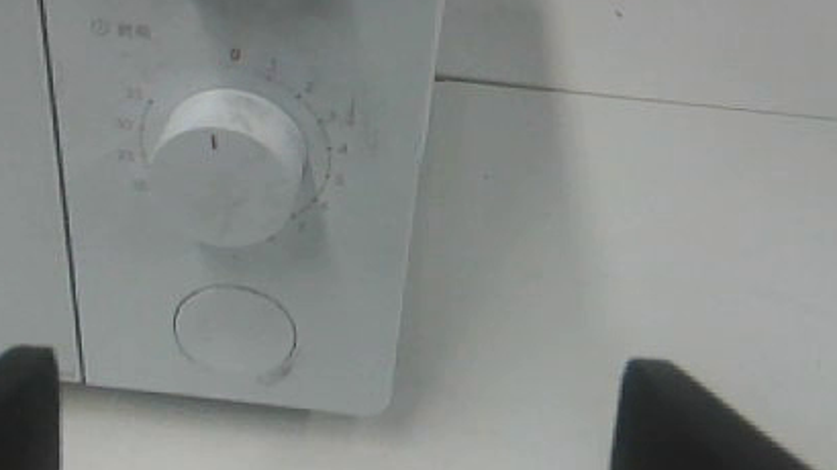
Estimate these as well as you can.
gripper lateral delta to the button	Left: 2.9 centimetres.
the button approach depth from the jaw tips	15.6 centimetres.
